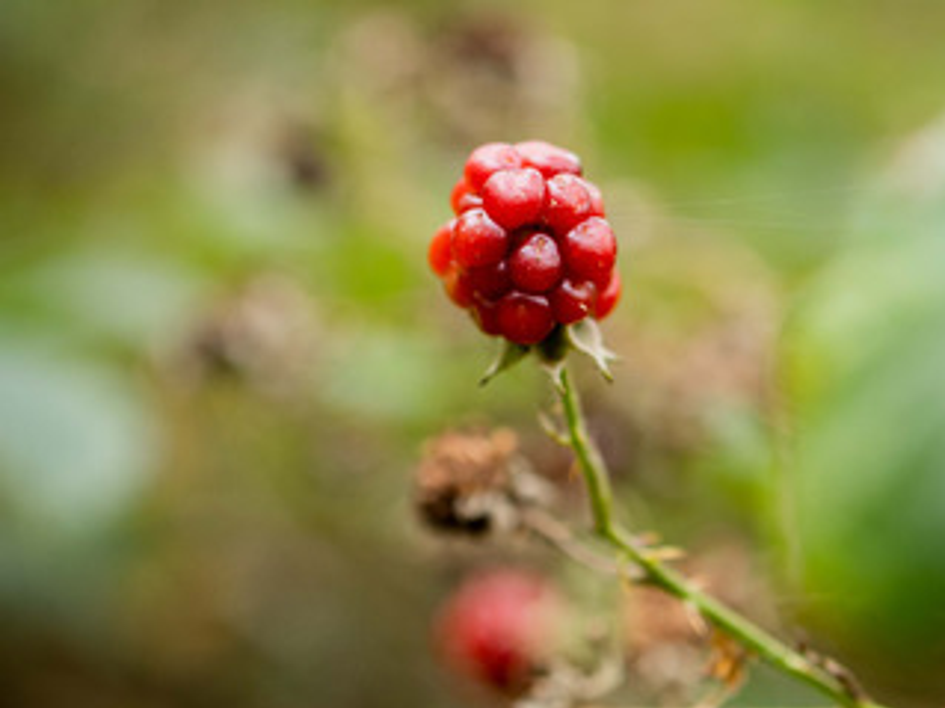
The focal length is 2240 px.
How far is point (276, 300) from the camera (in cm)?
29.4
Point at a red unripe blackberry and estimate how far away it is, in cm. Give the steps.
Location: (525, 244)
Opposite edges: (502, 143), (546, 336)
Span in pixels = sqrt((546 - 502)^2 + (336 - 143)^2) = 198 px
Physical span: about 1.4 cm
Depth = focal length * physical span / span in pixels = 2240 * 1.4 / 198 = 15.8 cm
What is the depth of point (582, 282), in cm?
16.1
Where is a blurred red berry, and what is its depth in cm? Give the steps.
Location: (499, 626)
Opposite edges: (442, 659), (555, 593)
Span in pixels = sqrt((555 - 442)^2 + (659 - 593)^2) = 131 px
Physical span: about 1.3 cm
Depth = focal length * physical span / span in pixels = 2240 * 1.3 / 131 = 22.2 cm
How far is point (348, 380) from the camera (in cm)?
30.5
